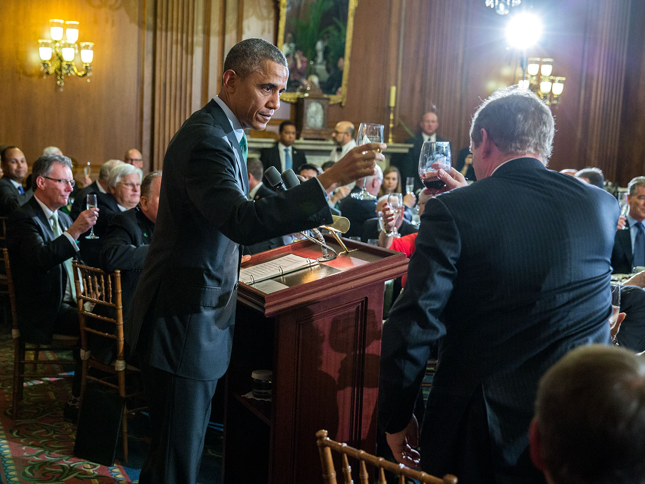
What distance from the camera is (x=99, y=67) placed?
8.46 meters

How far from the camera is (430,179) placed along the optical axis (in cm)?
213

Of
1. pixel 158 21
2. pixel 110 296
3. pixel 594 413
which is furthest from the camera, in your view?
pixel 158 21

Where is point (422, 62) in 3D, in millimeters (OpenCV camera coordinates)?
(1494, -2678, 10284)

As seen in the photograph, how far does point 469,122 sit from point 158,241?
893cm

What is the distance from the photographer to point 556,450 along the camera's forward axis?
2.97 ft

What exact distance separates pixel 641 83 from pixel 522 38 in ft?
6.84

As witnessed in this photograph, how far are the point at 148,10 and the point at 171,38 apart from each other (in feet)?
1.37

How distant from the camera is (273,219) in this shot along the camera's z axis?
67.9 inches

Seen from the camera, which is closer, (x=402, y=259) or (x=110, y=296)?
(x=402, y=259)

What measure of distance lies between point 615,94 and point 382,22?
158 inches

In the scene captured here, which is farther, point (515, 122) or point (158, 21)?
point (158, 21)

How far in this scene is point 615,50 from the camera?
10.9m

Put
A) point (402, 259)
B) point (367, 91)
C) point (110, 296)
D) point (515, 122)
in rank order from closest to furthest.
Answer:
point (515, 122) → point (402, 259) → point (110, 296) → point (367, 91)

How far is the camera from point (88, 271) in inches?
135

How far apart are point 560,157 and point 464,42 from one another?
249 centimetres

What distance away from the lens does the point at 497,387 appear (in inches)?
65.0

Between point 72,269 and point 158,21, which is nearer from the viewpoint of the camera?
point 72,269

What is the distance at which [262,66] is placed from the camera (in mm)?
2038

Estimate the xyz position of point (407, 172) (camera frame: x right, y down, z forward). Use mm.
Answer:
(1188, -973, 9660)

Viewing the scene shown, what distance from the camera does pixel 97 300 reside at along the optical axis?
11.0 feet

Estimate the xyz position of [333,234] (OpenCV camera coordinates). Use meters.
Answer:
(0.04, -0.03, 2.72)

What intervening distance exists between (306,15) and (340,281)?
7.88 m
